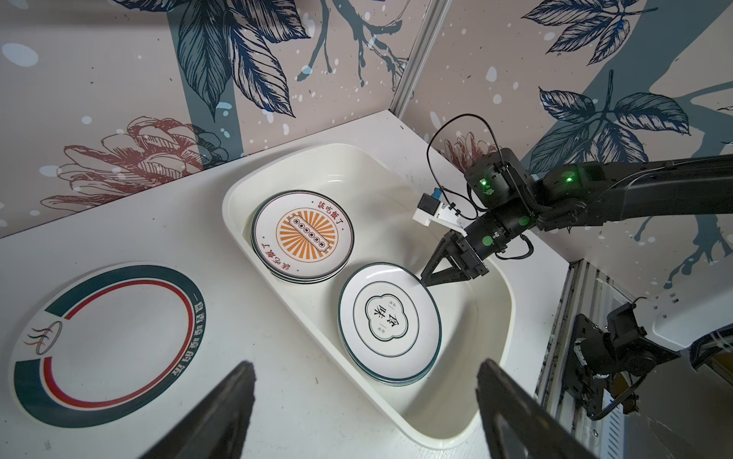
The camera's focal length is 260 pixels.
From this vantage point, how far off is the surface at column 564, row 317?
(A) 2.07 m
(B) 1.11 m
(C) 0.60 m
C
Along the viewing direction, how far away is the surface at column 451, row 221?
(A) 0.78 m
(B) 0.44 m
B
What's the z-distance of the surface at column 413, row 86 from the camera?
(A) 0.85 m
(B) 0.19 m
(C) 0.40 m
A
